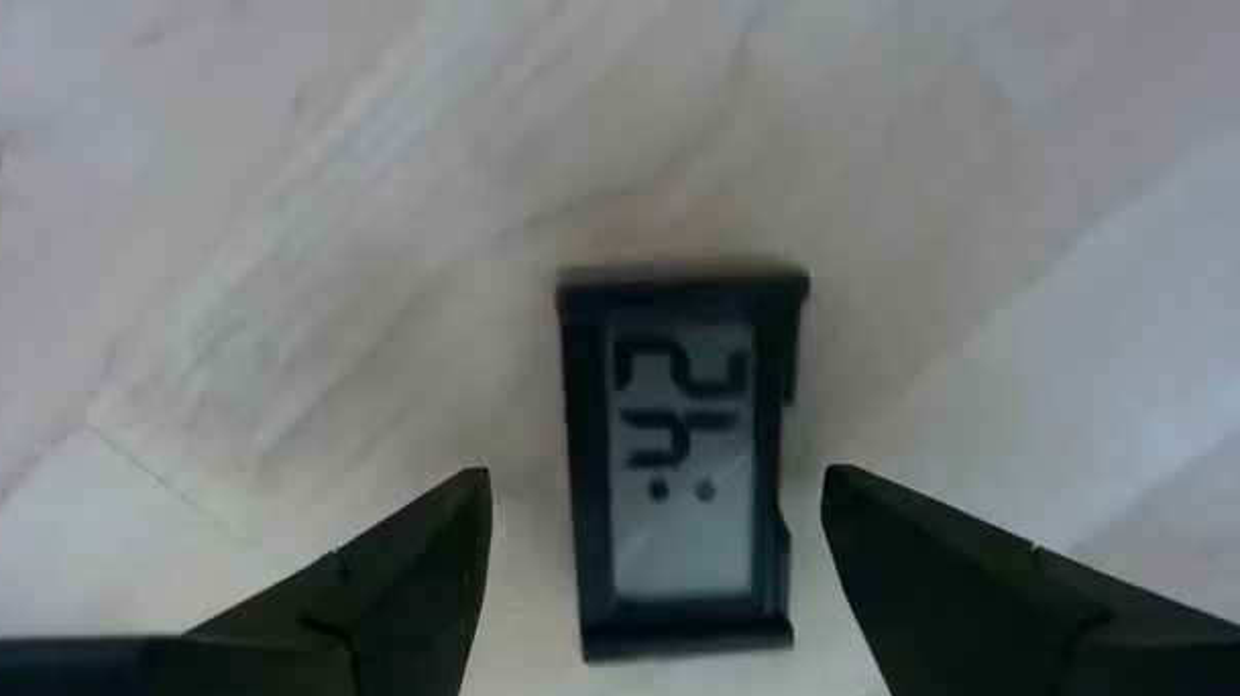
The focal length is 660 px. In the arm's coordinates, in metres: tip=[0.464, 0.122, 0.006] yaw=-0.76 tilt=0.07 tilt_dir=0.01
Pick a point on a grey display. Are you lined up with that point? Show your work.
Grey display: at (683, 458)
Going straight down, the gripper lands at: (654, 487)
Error right in the picture ≈ 0.004 m
Error up in the picture ≈ 0.008 m
Picture right, in the arm's axes = (cos(yaw), sin(yaw)) = (cos(-0.76), sin(-0.76)) = (0.725, -0.689)
Picture up, in the arm's axes = (-sin(yaw), cos(yaw)) = (0.689, 0.725)
Move = error right · picture right + error up · picture up = 0.004 · (0.725, -0.689) + 0.008 · (0.689, 0.725) = (0.008, 0.003) m
New position = tip + move = (0.464, 0.122) + (0.008, 0.003) = (0.472, 0.125) m
Distance to move = √(0.008² + 0.003²) = 0.009 m
Lined up (within 0.02 m)? 0.009 < 0.02, so yes
